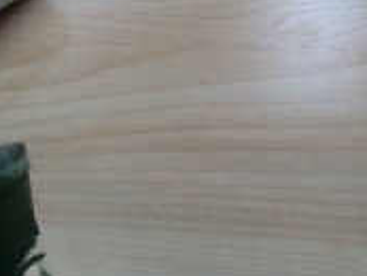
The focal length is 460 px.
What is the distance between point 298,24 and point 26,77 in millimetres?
116

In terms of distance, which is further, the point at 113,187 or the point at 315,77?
the point at 315,77

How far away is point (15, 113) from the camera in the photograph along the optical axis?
17.8 cm

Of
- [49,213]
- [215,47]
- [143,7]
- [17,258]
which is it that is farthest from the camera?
[143,7]

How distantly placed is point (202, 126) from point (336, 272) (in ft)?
0.219

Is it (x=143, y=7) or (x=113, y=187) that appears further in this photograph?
(x=143, y=7)

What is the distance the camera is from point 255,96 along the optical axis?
17.0 cm

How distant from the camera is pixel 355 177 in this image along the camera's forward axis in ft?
0.465

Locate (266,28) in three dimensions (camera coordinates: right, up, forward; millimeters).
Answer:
(36, 47, 197)

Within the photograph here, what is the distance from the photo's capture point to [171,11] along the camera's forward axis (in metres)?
0.212

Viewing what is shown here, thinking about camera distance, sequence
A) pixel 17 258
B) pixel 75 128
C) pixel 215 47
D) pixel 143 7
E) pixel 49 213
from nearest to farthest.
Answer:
pixel 17 258
pixel 49 213
pixel 75 128
pixel 215 47
pixel 143 7

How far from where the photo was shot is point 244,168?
0.488ft

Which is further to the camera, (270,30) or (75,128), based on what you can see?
(270,30)

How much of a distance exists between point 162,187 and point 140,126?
0.029 meters

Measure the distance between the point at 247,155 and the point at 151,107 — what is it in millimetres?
42

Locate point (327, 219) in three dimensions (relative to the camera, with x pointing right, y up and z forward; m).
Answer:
(0.042, -0.024, 0.133)

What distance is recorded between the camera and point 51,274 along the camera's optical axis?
132mm

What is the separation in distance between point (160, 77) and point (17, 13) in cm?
8.9

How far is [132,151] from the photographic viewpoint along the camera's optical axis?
0.521 feet

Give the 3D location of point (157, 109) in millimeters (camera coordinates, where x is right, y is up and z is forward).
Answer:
(-9, 11, 171)

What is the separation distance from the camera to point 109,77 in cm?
18.6

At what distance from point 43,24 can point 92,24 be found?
23mm

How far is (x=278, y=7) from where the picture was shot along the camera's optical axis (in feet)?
0.676
